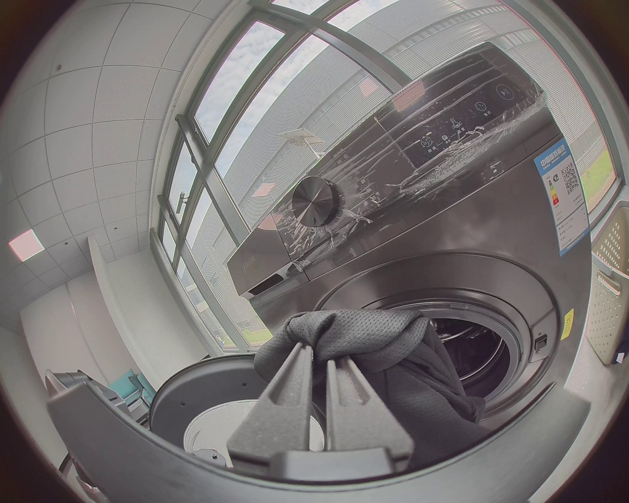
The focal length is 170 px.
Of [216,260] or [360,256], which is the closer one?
[360,256]

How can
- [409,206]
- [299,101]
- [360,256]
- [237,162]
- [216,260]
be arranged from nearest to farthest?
[409,206] → [360,256] → [299,101] → [237,162] → [216,260]

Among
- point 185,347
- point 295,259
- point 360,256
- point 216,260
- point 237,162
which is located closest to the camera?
point 360,256

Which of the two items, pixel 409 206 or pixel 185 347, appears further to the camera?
pixel 185 347

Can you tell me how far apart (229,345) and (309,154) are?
3082mm

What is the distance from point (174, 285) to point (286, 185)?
313.0 centimetres

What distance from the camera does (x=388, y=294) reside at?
0.20 meters

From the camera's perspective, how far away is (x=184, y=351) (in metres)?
2.53

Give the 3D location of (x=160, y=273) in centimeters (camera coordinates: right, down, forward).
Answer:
(-326.3, 47.2, 281.6)

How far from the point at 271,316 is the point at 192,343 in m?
3.78

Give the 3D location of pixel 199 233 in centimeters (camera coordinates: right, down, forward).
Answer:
(-148.0, -22.2, 191.9)

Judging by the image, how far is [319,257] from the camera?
8.67 inches

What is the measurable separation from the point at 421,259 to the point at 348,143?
149mm

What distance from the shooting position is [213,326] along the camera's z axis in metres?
2.66

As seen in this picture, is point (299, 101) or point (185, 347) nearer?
point (299, 101)

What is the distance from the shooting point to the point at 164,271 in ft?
8.90

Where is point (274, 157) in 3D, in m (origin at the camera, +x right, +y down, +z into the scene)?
(-0.283, -0.648, 1.071)

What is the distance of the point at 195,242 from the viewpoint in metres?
2.06

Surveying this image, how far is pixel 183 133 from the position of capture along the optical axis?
51.81 inches

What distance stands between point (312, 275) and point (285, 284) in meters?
0.06

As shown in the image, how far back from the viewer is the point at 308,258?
0.23 metres

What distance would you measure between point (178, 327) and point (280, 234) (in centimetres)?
392.8

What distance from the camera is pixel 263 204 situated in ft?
4.10
